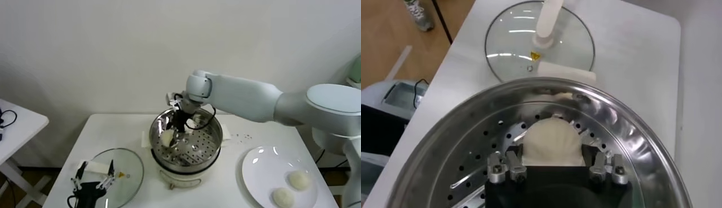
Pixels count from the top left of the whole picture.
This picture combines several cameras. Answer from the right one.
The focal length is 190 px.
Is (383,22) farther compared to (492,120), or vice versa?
(383,22)

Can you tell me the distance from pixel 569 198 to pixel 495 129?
16.2 centimetres

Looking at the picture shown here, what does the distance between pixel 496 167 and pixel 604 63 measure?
1.421 ft

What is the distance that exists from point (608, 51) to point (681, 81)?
0.693 ft

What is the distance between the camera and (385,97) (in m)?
0.921

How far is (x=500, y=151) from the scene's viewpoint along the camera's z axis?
25.3cm

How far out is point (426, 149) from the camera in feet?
0.602

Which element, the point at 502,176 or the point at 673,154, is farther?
the point at 673,154

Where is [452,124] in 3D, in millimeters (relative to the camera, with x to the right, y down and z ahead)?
(-97, 20, 198)

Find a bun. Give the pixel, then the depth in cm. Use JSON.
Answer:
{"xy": [553, 143], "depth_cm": 22.3}

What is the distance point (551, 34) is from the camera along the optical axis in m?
0.430

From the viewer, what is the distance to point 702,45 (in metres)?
0.466

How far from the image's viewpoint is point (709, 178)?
1.148 feet

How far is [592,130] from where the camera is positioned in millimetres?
270

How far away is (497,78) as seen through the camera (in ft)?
1.477

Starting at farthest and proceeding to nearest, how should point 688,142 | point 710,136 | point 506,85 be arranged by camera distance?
point 688,142 → point 710,136 → point 506,85

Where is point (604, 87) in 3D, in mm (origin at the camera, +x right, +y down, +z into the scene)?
(153, -48, 474)

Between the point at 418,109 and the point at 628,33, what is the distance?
582 mm
